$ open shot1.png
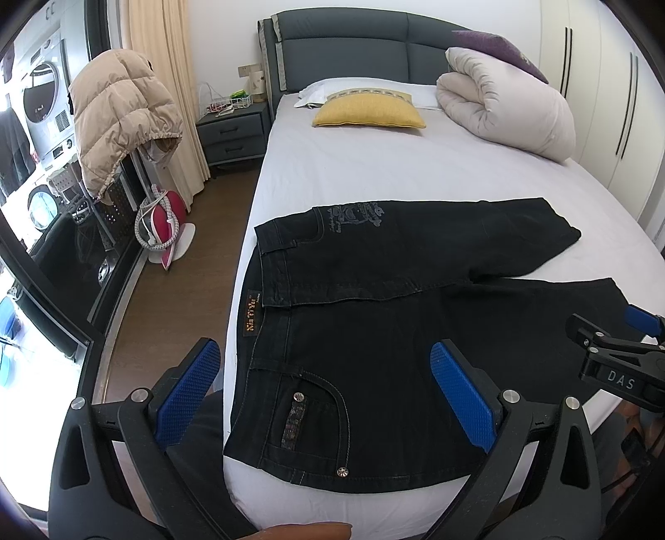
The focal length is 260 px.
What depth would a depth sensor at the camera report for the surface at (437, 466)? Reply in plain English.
The picture puts the surface at (437, 466) at a depth of 203 mm.
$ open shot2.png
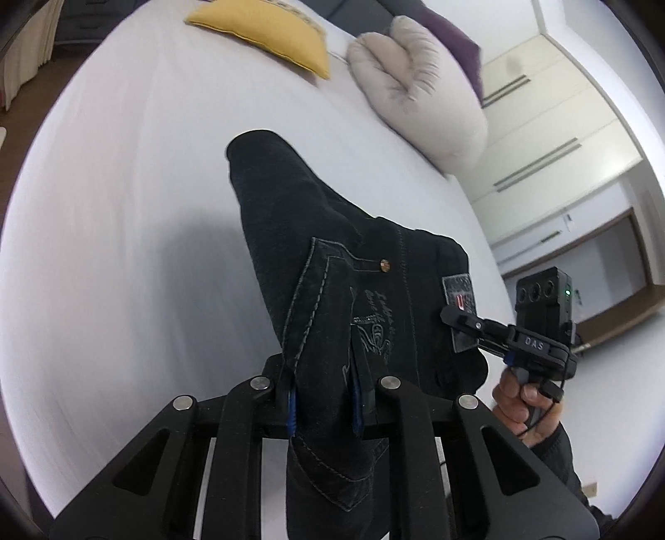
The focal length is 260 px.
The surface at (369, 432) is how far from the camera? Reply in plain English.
The depth of the surface at (369, 432) is 64 mm.
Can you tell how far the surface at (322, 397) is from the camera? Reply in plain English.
The z-distance from the camera to the surface at (322, 397) is 78 mm.
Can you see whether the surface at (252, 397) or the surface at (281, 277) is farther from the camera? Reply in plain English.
Of the pair the surface at (252, 397) and the surface at (281, 277), the one farther out is the surface at (281, 277).
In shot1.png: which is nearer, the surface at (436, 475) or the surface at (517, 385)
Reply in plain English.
Of the surface at (436, 475) and the surface at (517, 385), the lower depth value goes to the surface at (436, 475).
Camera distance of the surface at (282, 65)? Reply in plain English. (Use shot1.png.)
The distance between the camera and the surface at (282, 65) comes out to 1318 mm.
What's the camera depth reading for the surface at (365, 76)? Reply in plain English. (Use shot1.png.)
The range from the camera to the surface at (365, 76) is 1388 mm.
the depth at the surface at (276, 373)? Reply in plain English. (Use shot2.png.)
The surface at (276, 373) lies at roughly 81 mm from the camera.
